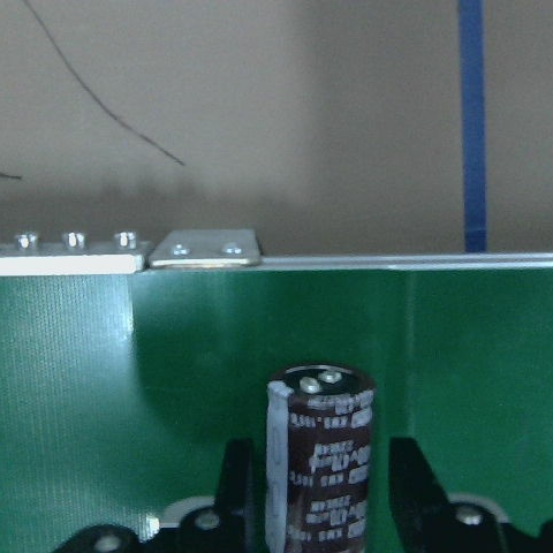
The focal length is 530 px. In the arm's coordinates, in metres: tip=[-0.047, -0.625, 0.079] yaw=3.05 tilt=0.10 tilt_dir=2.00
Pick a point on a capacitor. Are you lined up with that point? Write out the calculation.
Capacitor: pixel (319, 403)
Going straight down, the gripper lands at: (319, 469)
Offset right in the image: about -0.003 m
Offset up in the image: about 0.030 m
Image right, in the arm's axes = (cos(yaw), sin(yaw)) = (cos(3.05), sin(3.05)) = (-0.996, 0.091)
Image up, in the arm's axes = (-sin(yaw), cos(yaw)) = (-0.091, -0.996)
Move = offset right * image right + offset up * image up = -0.003 * (-0.996, 0.091) + 0.030 * (-0.091, -0.996) = (0.000, -0.030) m
Target = tip + move = (-0.047, -0.625) + (0.000, -0.030) = (-0.047, -0.655) m
Distance to move = sqrt(0.000^2 + (-0.030)^2) = 0.030 m
Lined up (within 0.02 m)? 0.030 >= 0.02, so no
